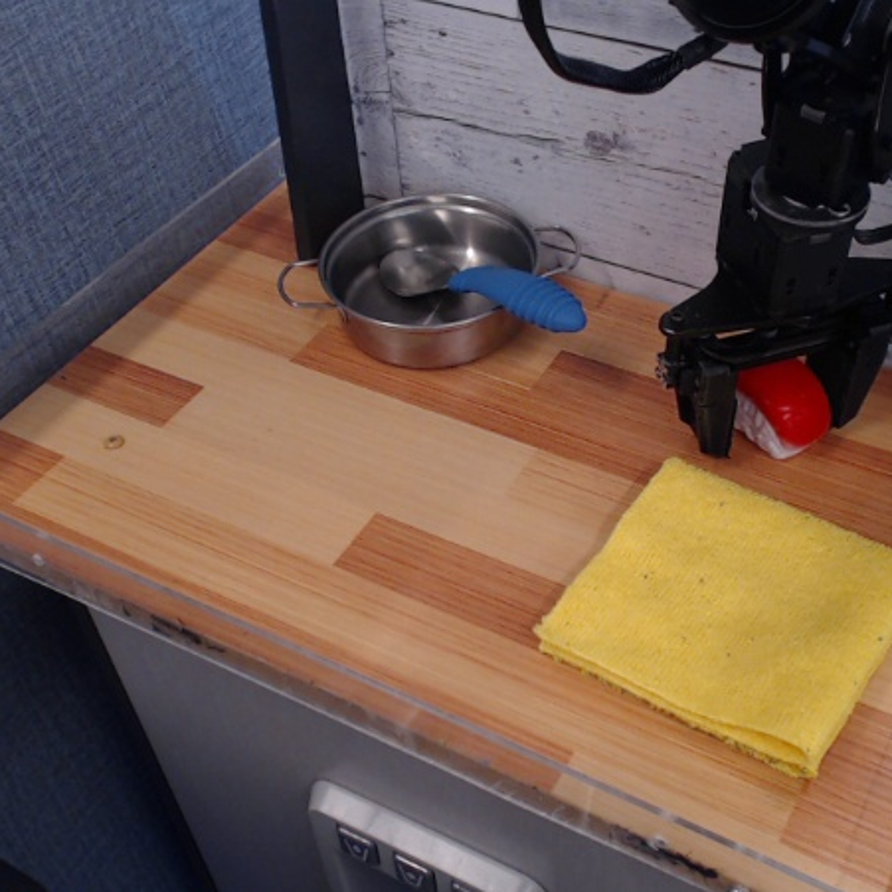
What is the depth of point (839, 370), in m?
0.478
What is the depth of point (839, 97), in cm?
38.6
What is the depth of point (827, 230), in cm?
40.0
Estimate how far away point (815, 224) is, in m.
0.398
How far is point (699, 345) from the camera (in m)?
0.440
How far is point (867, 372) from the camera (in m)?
0.468
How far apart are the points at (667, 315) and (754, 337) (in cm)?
4.0
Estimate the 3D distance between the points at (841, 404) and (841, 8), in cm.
18.3
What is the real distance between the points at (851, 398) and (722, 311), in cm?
7.6
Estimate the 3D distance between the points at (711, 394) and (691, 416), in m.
0.041
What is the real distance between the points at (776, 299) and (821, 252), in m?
0.023
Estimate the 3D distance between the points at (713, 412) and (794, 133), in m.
0.109
